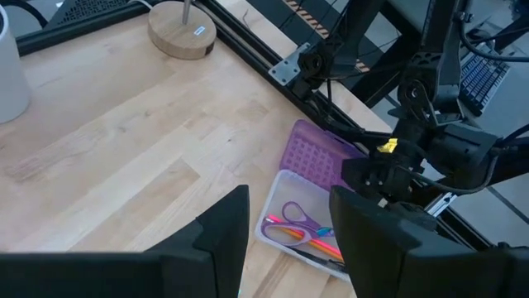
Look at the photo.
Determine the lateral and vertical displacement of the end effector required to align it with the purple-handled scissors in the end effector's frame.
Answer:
Right 5.2 cm, down 23.1 cm
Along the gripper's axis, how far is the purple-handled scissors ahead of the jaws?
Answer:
About 31.1 cm
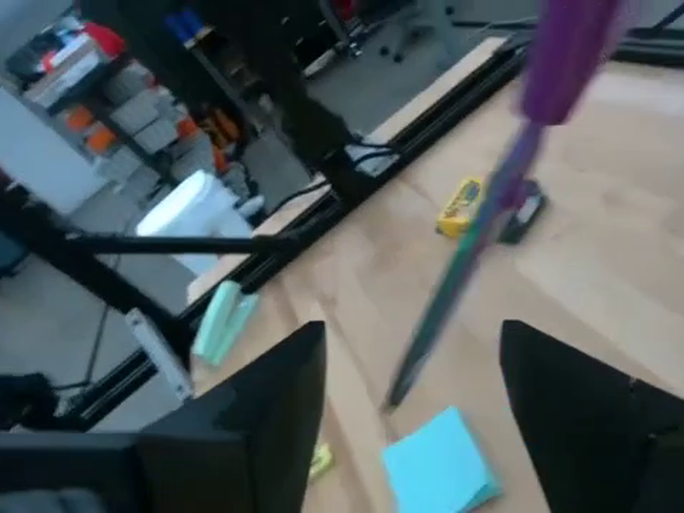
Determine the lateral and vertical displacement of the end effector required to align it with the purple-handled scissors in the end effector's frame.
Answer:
Right 4.0 cm, up 6.9 cm
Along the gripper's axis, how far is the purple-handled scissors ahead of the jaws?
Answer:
About 2.3 cm
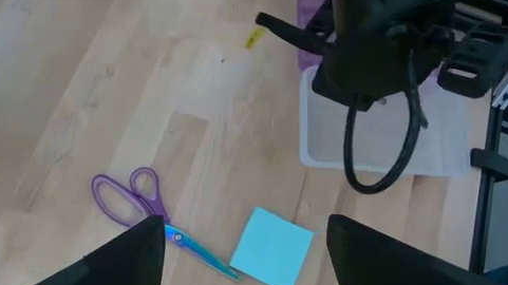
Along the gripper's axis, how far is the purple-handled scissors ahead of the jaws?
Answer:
About 27.0 cm
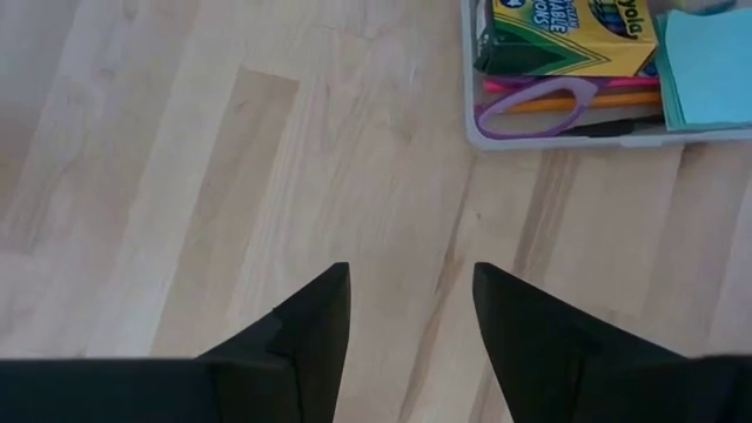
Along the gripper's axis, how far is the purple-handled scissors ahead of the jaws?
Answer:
About 17.1 cm
